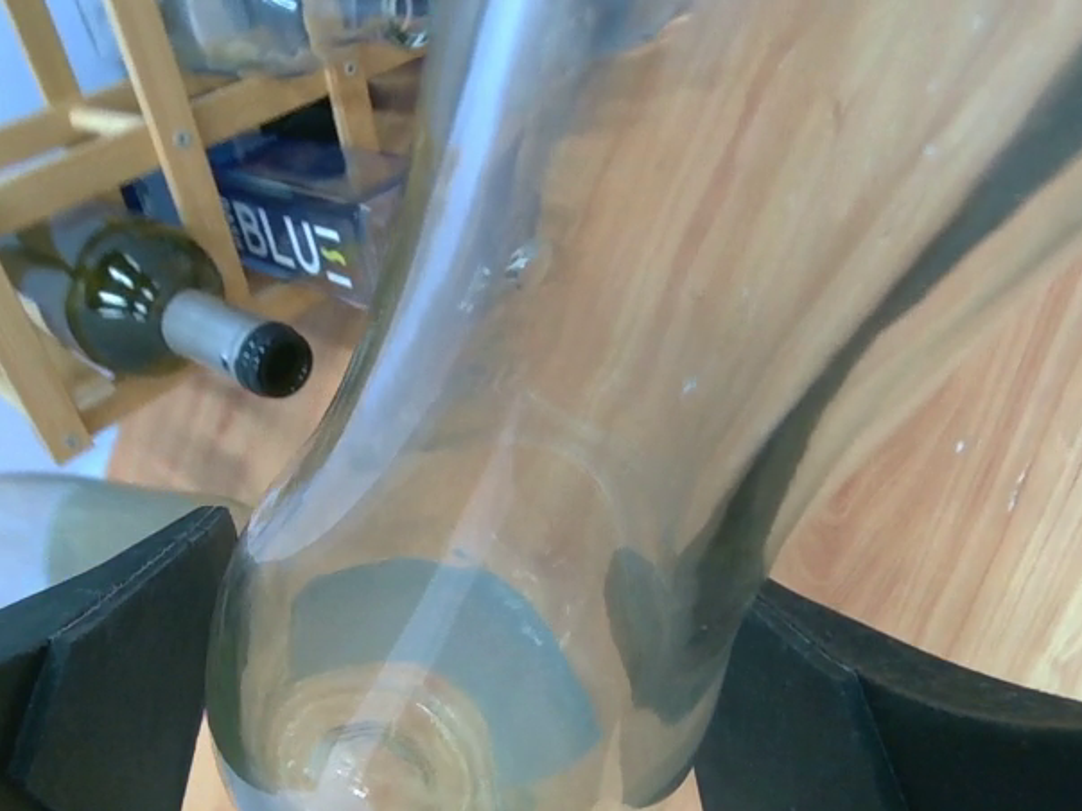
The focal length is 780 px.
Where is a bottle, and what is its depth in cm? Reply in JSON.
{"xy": [117, 279], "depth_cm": 33.6}
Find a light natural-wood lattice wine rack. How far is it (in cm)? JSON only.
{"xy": [49, 162], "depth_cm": 32.9}
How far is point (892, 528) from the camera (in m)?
0.293
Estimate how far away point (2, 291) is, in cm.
32.6
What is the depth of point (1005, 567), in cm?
26.9
